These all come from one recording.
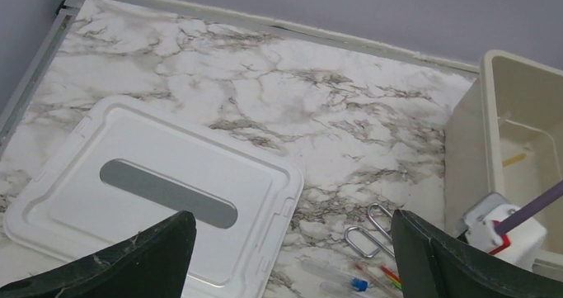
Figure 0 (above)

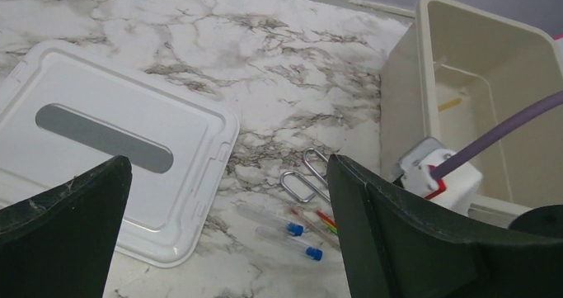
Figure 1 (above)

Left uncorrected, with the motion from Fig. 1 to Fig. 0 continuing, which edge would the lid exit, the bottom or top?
bottom
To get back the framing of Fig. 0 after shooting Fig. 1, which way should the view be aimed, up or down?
up
